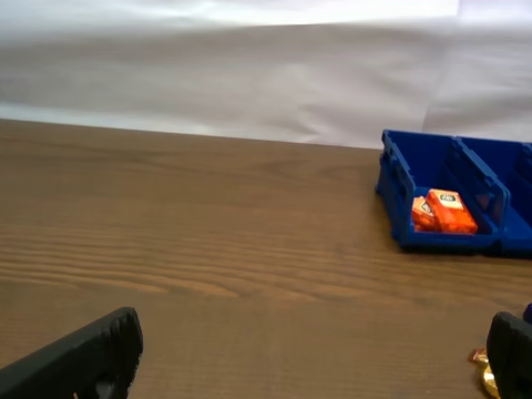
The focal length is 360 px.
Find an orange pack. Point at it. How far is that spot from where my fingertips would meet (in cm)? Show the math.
Where the fingertips would meet: at (307, 333), depth ≈ 9.6 cm
Orange pack: at (453, 217), depth ≈ 38.1 cm
Forward = object depth - fingertip depth = 38.1 - 9.6 = 28.5 cm
Right of the fingertips ≈ 15.6 cm
Down from the fingertips ≈ -1.7 cm
Straight-line distance = sqrt(forward^2 + right^2 + down^2) = sqrt(28.5^2 + 15.6^2 + (-1.7)^2) = 32.5 cm
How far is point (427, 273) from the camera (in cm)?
36.8
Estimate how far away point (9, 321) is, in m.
0.28
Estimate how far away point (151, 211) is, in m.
0.41
